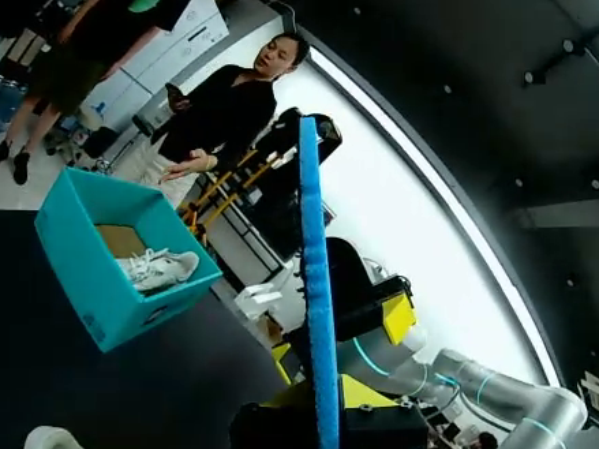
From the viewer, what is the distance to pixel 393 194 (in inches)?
124.60

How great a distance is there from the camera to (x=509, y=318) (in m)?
2.900

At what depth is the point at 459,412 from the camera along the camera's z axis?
2694 millimetres

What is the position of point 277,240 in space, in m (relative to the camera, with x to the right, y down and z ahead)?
(-0.214, 0.157, 2.811)

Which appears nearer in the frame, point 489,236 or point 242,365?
point 242,365

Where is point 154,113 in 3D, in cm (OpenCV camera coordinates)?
(-160.3, -125.4, 273.3)

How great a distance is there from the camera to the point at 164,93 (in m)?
2.768

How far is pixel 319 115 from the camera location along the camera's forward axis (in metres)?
2.311

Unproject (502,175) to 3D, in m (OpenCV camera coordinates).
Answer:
(2.311, -0.663, 2.715)

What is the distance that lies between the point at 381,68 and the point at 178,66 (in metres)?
2.277

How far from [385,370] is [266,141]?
225.2cm

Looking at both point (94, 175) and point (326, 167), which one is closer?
point (94, 175)

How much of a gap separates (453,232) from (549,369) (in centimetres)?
249.8

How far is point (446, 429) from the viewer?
253.0cm

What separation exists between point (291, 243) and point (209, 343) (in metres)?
2.142

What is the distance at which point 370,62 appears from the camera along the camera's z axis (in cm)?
297.2

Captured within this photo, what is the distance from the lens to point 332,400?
6.4 centimetres

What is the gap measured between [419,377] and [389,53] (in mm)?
3500

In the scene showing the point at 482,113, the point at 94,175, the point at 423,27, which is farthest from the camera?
the point at 482,113

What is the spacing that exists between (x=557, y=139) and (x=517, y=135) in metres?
0.514

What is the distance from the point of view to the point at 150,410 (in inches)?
13.74

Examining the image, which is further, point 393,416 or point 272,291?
point 272,291

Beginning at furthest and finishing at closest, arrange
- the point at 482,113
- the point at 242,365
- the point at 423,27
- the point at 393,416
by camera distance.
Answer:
the point at 482,113 > the point at 423,27 > the point at 242,365 > the point at 393,416
